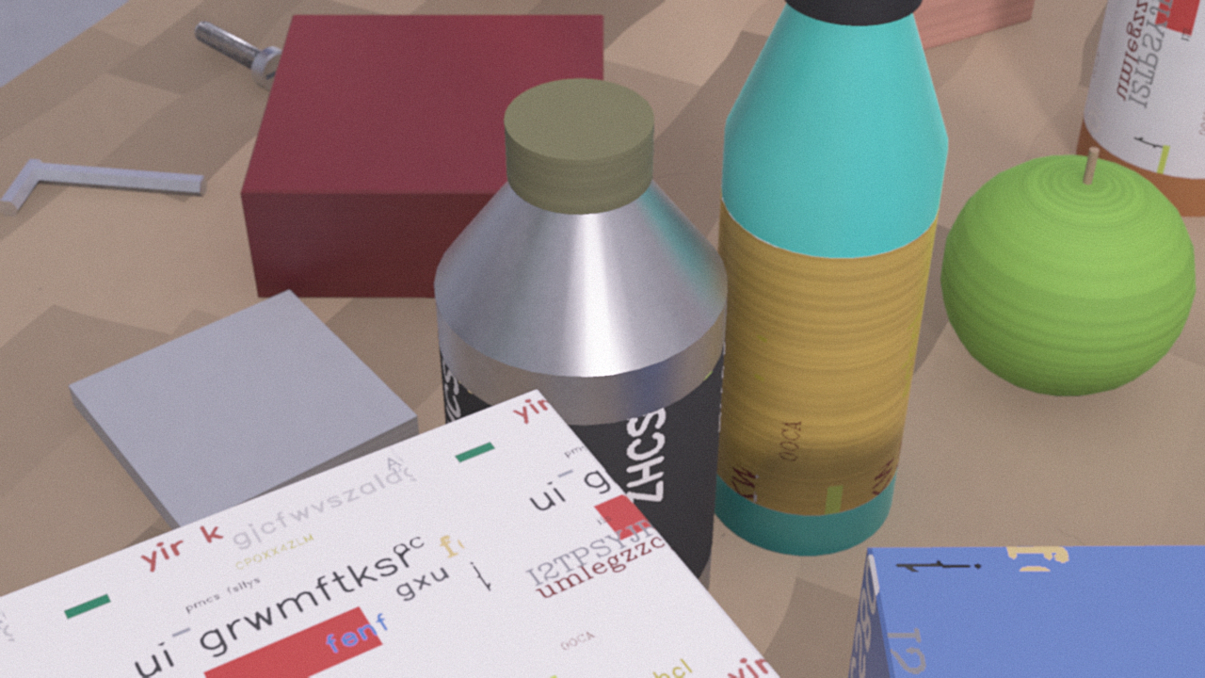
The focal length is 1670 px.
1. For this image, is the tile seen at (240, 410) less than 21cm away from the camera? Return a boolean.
False
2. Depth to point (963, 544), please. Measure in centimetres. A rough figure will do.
Roughly 43cm
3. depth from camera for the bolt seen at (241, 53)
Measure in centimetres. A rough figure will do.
Roughly 59cm
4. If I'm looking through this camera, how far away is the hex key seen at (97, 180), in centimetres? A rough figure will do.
Roughly 54cm
